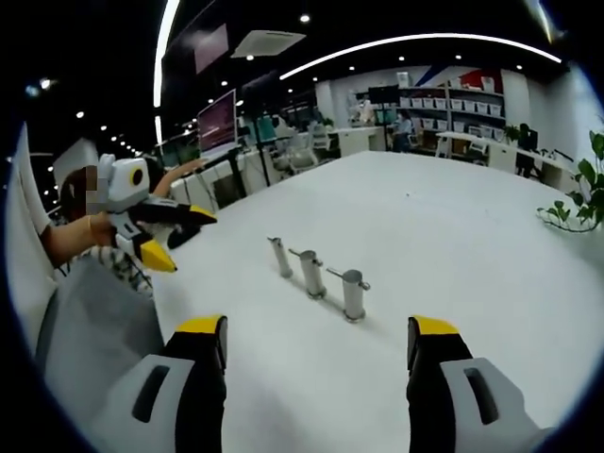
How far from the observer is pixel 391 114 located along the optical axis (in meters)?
3.51

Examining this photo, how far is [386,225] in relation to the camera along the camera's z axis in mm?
374

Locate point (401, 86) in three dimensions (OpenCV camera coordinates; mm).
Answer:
(2410, -3866, 3909)

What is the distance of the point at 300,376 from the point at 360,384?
0.192 feet

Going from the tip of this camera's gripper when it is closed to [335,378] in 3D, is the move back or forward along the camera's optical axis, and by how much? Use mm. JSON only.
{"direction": "forward", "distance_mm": 26}

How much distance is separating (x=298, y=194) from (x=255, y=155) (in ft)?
5.54

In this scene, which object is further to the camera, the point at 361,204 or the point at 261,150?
the point at 261,150

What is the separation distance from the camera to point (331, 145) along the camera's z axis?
375.0 centimetres

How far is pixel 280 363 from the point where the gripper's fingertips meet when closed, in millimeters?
98

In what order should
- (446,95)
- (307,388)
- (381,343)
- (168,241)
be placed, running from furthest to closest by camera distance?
(446,95) → (168,241) → (381,343) → (307,388)

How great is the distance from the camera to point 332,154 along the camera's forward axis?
12.551 feet

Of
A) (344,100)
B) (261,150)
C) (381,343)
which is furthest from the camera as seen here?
(344,100)

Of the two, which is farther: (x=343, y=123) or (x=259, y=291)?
(x=343, y=123)

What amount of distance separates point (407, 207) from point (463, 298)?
0.902 feet

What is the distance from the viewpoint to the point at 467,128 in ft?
10.53

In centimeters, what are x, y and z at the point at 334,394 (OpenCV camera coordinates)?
(2.1, 14.9, 13.7)

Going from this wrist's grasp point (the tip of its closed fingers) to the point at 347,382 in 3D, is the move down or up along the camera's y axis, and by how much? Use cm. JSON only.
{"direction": "down", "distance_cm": 8.0}

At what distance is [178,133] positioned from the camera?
13.589 ft

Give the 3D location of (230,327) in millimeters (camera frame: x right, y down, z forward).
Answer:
(-104, 125, 223)

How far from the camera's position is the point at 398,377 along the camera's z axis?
138 mm

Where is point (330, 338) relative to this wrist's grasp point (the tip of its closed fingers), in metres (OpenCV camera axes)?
(0.017, 0.055, 0.069)

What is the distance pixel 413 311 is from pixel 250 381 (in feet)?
0.65

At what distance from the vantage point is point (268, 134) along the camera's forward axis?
6.049 ft

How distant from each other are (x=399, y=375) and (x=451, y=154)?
5.19 metres

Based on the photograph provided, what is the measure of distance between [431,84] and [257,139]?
196.65 inches

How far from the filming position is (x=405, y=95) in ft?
13.15

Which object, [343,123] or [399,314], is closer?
[399,314]
